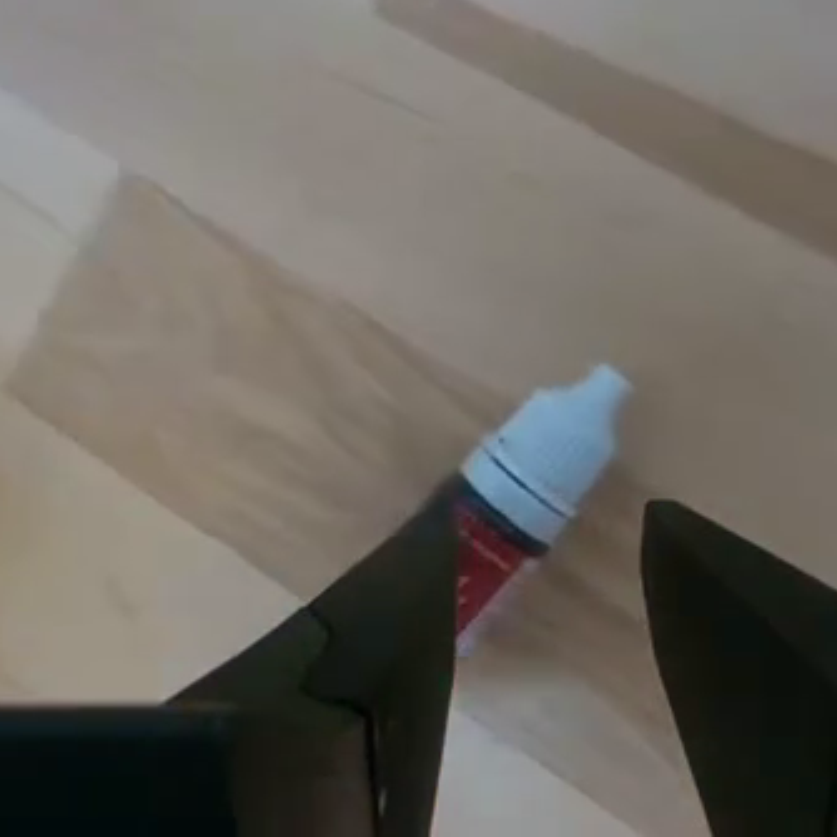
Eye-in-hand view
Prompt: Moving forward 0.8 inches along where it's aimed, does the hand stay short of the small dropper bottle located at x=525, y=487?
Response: No

